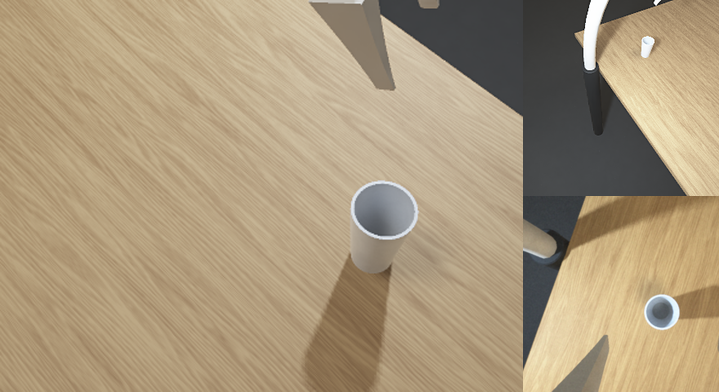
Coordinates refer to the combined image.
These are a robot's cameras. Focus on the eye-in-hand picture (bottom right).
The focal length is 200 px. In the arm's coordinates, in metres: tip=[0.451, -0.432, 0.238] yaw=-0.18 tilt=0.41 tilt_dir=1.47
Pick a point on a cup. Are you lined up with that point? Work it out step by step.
Cup: at (662, 312)
Where the gripper would land: (658, 317)
Error right in the image: about 0.009 m
Error up in the image: about 0.013 m
Image right, in the arm's axes = (cos(yaw), sin(yaw)) = (cos(-0.18), sin(-0.18)) = (0.984, -0.179)
Image up, in the arm's axes = (-sin(yaw), cos(yaw)) = (0.179, 0.984)
Move = error right * image right + error up * image up = 0.009 * (0.984, -0.179) + 0.013 * (0.179, 0.984) = (0.011, 0.011) m
Goal = tip + move = (0.451, -0.432) + (0.011, 0.011) = (0.462, -0.421) m
Length of the move = sqrt(0.011^2 + 0.011^2) = 0.016 m
Lined up (within 0.02 m)? 0.016 < 0.02, so yes
